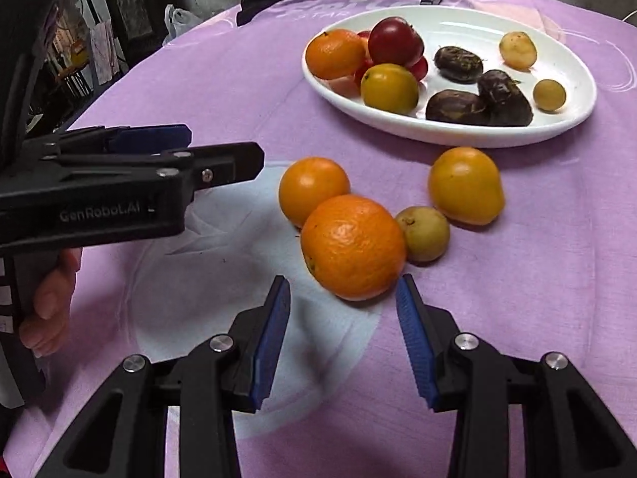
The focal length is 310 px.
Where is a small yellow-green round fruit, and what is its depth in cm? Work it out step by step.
Location: (423, 233)
Edges: (417, 206), (434, 261)
Apparent size = sqrt((434 - 417)^2 + (261 - 206)^2) = 58 px
True size: about 2.6 cm
Distance from the camera = focal length * true size / apparent size = 310 * 2.6 / 58 = 13.9 cm
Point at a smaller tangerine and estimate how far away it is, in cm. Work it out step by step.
Location: (313, 189)
Edges: (280, 208), (339, 165)
Apparent size = sqrt((339 - 280)^2 + (208 - 165)^2) = 73 px
True size: about 3.7 cm
Distance from the camera = focal length * true size / apparent size = 310 * 3.7 / 73 = 15.7 cm
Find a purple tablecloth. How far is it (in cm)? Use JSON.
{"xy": [602, 279], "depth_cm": 11.6}
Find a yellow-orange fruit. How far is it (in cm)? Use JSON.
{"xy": [466, 185], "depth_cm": 13.8}
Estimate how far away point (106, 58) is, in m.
1.31
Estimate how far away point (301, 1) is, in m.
0.50
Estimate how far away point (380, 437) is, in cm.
9.8
